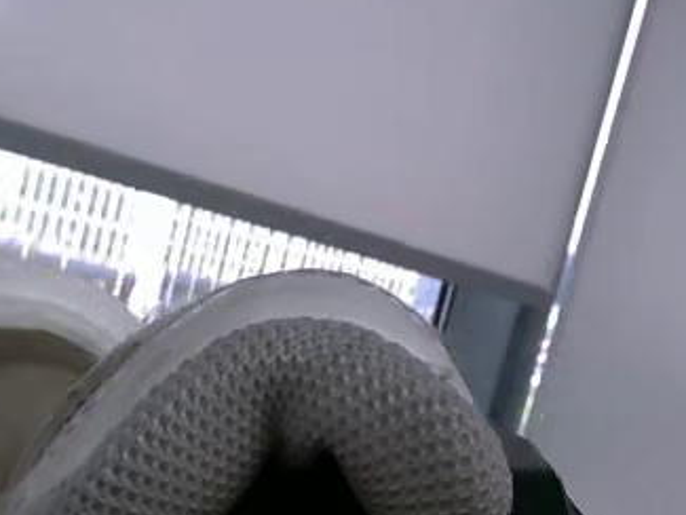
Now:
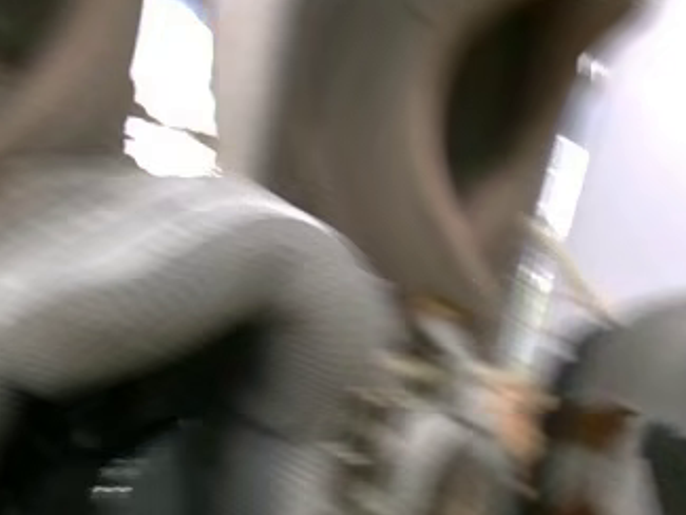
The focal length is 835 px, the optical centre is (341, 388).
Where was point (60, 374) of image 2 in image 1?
moved
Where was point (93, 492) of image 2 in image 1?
on the gripper
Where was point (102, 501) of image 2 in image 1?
on the gripper
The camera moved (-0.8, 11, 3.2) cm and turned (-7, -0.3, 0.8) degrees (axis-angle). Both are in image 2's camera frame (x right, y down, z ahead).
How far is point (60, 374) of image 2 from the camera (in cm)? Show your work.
In image 1: it moved, so can't triangulate
Estimated depth ≈ 7.7 cm
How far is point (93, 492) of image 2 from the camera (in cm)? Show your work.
In image 1: it moves with the camera, so can't triangulate
Estimated depth ≈ 7.9 cm
